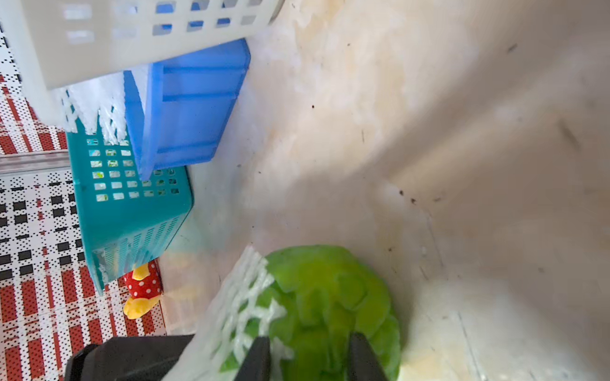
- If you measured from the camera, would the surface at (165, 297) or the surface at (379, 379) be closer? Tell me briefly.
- The surface at (379, 379), it seems.
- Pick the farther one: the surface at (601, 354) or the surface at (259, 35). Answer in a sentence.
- That's the surface at (259, 35).
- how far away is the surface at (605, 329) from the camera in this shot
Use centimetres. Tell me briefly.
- 7.7 cm or so.
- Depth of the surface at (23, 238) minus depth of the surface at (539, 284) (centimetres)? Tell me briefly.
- By about 61.7 cm.
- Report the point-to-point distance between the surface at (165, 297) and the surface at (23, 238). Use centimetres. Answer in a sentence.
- It's about 36.5 cm.
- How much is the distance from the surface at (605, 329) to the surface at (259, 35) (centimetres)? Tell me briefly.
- Close to 18.7 cm.
